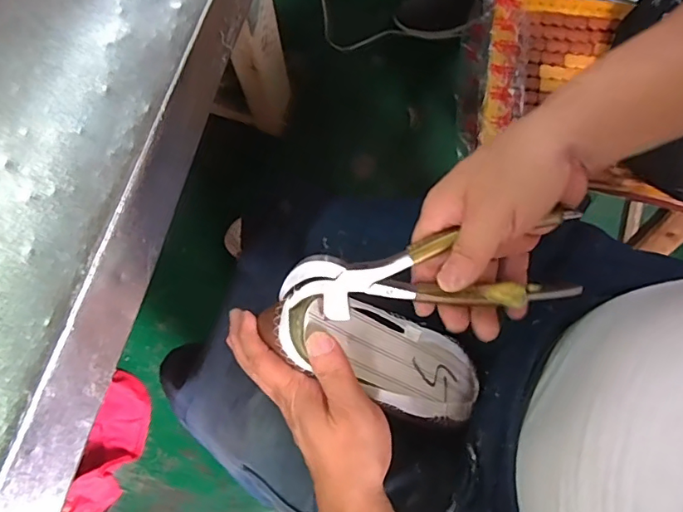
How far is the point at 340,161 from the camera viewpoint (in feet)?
3.437

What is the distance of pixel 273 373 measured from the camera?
1.189ft

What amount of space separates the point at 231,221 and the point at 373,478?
77.5 centimetres

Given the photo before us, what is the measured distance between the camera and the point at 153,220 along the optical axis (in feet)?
1.216

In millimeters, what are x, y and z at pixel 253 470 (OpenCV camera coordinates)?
(-82, 200, 474)

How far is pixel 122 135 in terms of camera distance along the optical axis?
0.360 meters

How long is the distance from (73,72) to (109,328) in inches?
7.28

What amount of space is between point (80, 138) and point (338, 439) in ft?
0.894

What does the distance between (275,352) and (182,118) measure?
18.2 cm

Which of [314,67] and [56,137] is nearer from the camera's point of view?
[56,137]

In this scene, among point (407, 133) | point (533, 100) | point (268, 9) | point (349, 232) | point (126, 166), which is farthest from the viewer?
point (407, 133)

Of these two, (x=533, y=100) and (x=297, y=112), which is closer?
(x=533, y=100)

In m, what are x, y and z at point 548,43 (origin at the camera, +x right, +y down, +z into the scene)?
(0.245, -0.250, 0.624)

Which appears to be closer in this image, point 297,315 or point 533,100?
point 297,315

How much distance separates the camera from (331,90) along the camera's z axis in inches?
41.71

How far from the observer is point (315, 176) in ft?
3.442

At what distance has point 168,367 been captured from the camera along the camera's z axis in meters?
0.620

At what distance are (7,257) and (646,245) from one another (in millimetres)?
736

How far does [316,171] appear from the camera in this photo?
3.444 ft

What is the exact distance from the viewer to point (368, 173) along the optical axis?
104.3 centimetres

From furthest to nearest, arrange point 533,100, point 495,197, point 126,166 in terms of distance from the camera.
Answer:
point 533,100 > point 126,166 > point 495,197

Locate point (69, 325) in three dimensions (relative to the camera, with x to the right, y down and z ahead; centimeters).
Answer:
(-17.6, 4.5, 33.0)

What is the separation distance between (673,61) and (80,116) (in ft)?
1.236
